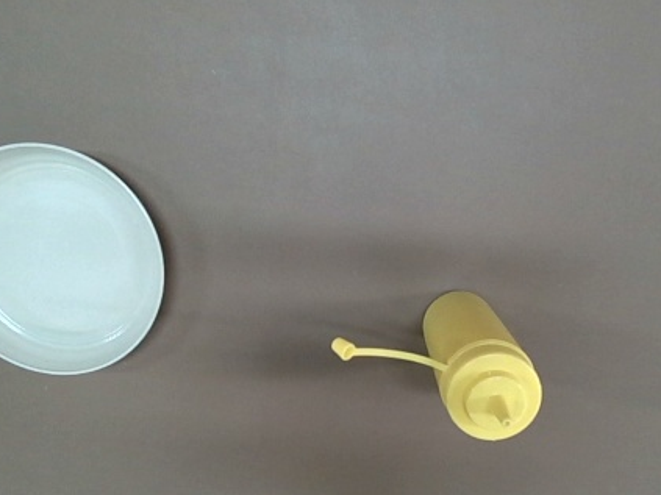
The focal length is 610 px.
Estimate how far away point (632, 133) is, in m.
0.493
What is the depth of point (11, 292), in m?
0.537
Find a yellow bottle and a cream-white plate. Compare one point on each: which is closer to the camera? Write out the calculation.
Yellow bottle: pixel (485, 375), depth ≈ 37.9 cm
Cream-white plate: pixel (47, 259), depth ≈ 52.9 cm
Comparison: 37.9 < 52.9
Closer: yellow bottle
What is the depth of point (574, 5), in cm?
46.6
